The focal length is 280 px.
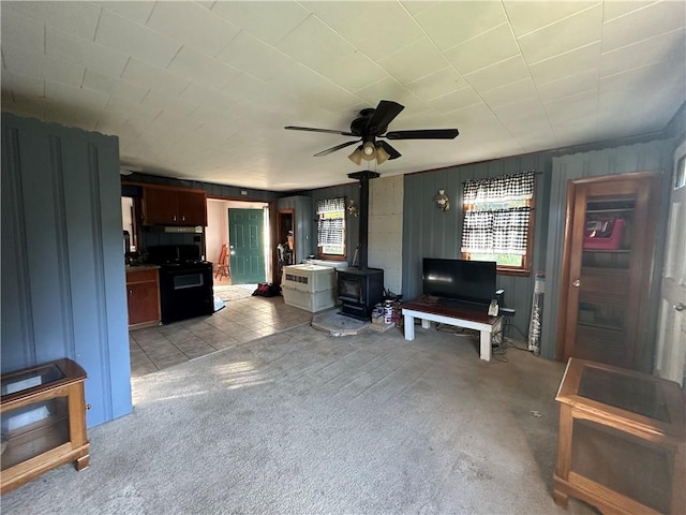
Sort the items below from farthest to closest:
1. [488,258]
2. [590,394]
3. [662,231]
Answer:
[488,258] > [662,231] > [590,394]

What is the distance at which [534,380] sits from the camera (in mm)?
2680

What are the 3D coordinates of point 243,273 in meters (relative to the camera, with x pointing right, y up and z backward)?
(-2.64, -0.41, -7.45)

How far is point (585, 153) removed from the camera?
284 cm

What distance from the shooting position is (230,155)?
11.5ft

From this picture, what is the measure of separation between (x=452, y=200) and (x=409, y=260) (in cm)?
116

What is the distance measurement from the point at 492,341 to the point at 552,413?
1208 millimetres

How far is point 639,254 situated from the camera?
8.86ft

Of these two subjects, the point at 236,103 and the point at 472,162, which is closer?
the point at 236,103

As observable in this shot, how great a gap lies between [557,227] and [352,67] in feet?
9.18

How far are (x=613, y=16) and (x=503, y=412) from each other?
250cm

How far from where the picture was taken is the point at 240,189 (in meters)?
6.01

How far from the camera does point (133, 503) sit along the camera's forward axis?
4.77ft

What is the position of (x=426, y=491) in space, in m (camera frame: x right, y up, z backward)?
(0.45, -1.28, -1.53)

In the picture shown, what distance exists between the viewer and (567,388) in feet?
5.04

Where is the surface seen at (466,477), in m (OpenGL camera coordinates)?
(0.71, -1.27, -1.62)

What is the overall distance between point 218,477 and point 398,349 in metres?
2.27

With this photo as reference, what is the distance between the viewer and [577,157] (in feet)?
9.48

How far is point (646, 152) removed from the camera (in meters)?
2.58

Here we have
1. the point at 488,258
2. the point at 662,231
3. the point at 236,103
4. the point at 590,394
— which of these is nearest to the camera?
the point at 590,394

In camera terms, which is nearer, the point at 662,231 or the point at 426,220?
the point at 662,231

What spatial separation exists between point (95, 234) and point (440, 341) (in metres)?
3.67

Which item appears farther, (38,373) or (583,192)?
(583,192)
